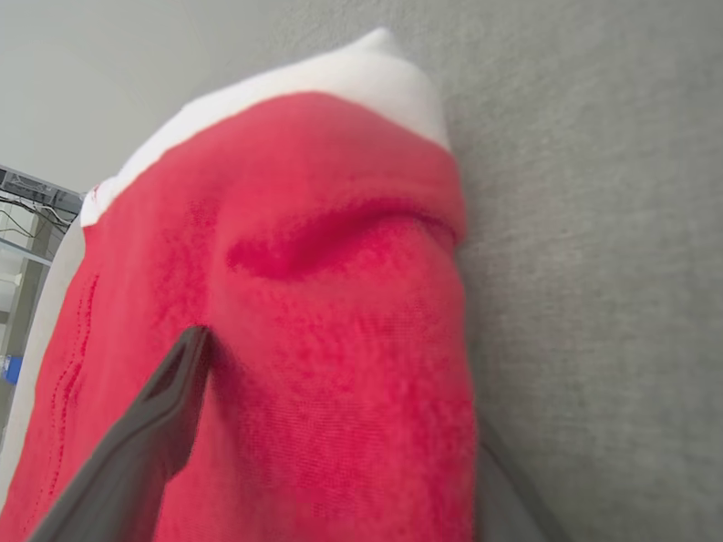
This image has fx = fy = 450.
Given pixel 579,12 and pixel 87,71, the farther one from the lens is pixel 87,71.
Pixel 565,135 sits 0.085 meters from the camera.
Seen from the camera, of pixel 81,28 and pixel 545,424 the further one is pixel 81,28.
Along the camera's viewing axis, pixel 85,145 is 0.836 meters out.
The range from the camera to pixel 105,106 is 0.732 meters.
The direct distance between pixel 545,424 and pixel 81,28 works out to 0.736 meters.
